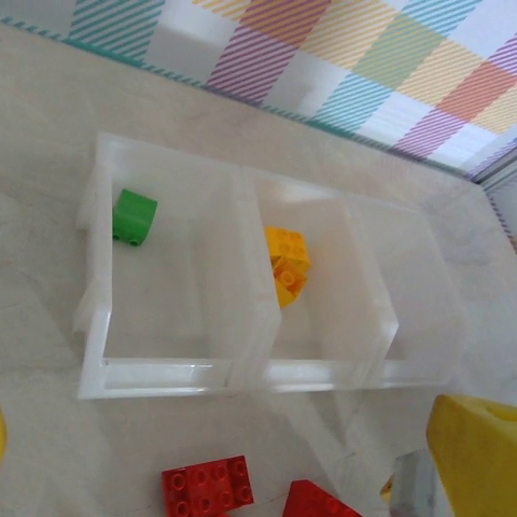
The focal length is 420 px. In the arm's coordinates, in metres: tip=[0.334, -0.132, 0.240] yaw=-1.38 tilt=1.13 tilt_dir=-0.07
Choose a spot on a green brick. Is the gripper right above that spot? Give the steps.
Green brick: at (134, 215)
Where the gripper would land: (42, 504)
Gap right in the image ≈ 0.022 m
Gap up in the image ≈ 0.205 m
Image right, in the arm's axes = (cos(yaw), sin(yaw)) = (cos(-1.38), sin(-1.38)) = (0.190, -0.982)
Image up, in the arm's axes = (-sin(yaw), cos(yaw)) = (0.982, 0.190)
Move = gap right * image right + gap up * image up = 0.022 * (0.190, -0.982) + 0.205 * (0.982, 0.190) = (0.205, 0.017) m
Target = tip + move = (0.334, -0.132) + (0.205, 0.017) = (0.539, -0.115) m
Length of the move = sqrt(0.205^2 + 0.017^2) = 0.206 m
Lined up (within 0.02 m)? 0.206 >= 0.02, so no
